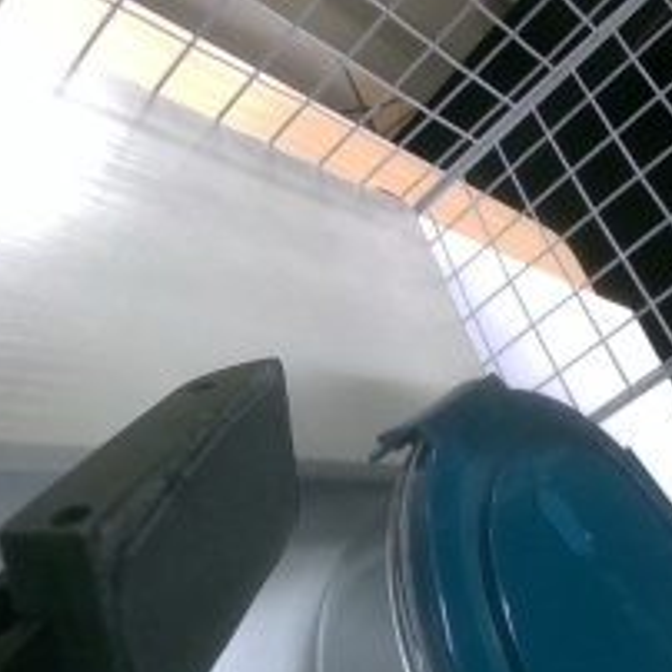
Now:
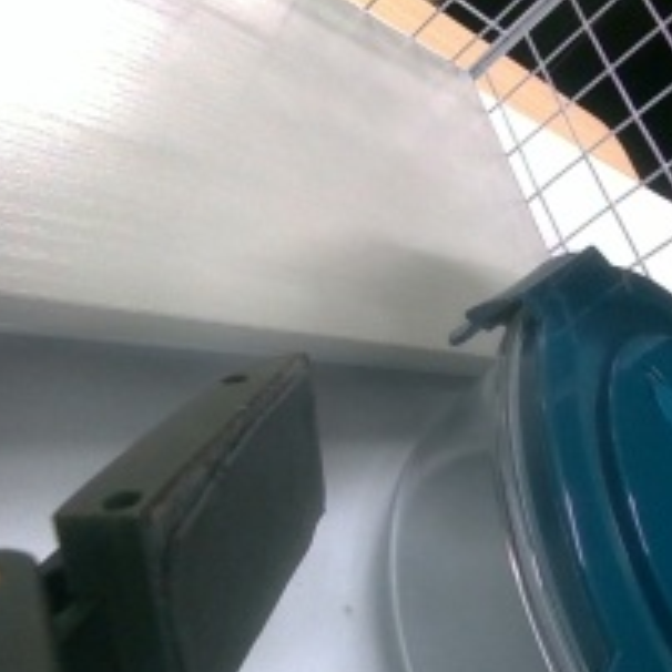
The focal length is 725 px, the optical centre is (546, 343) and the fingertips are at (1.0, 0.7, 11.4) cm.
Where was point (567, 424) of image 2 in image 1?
[447, 535]
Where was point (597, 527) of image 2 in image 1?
[467, 620]
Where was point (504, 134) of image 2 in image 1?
[443, 263]
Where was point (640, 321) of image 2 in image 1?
[531, 435]
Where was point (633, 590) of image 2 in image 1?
[501, 669]
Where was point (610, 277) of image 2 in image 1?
[506, 400]
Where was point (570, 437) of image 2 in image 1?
[449, 546]
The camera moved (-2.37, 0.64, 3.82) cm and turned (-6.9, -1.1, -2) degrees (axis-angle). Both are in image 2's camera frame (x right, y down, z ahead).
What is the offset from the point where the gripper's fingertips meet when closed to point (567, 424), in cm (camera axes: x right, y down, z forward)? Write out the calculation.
Same point in image 1: (447, 535)
Lens distortion: small
Without the rotation = (447, 535) rotated by (6.9, 1.1, 2) degrees = (458, 440)
Parallax in x = 458 - 567 = -109 px
Pixels from centre = 458 - 546 = -88 px
Depth = (focal length * move right - pixels from centre * move ahead) / parallax = (725 * (-2.37) - (-88) * 3.82) / (-109) = (-1718.25 - (-336.16)) / (-109) = -1382.09 / (-109) = 12.7 cm
Right of the camera = (x - centre x) * depth / focal length = (567 - 546) * 12.7 / 725 = 0.4 cm
Down from the camera = (y - centre y) * depth / focal length = (424 - 343) * 12.7 / 725 = 1.4 cm
From the fingertips = (right, down, depth) - fingertips = (0.4, 1.4, 12.7) - (1.0, 0.7, 11.4) = (-0.6, 0.7, 1.3) cm
Between the fingers? maybe
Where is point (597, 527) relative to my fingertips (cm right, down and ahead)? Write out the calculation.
Same point in image 1: (467, 620)
Lens distortion: small
Without the rotation = (467, 620) rotated by (6.9, 1.1, 2) degrees = (476, 521)
Parallax in x = 476 - 597 = -121 px
Pixels from centre = 476 - 546 = -70 px
Depth = (focal length * move right - pixels from centre * move ahead) / parallax = (725 * (-2.37) - (-70) * 3.82) / (-121) = (-1718.25 - (-267.4)) / (-121) = -1450.85 / (-121) = 12.0 cm
Right of the camera = (x - centre x) * depth / focal length = (597 - 546) * 12.0 / 725 = 0.8 cm
Down from the camera = (y - centre y) * depth / focal length = (527 - 343) * 12.0 / 725 = 3.0 cm
From the fingertips = (right, down, depth) - fingertips = (0.8, 3.0, 12.0) - (1.0, 0.7, 11.4) = (-0.2, 2.3, 0.6) cm
Between the fingers? no
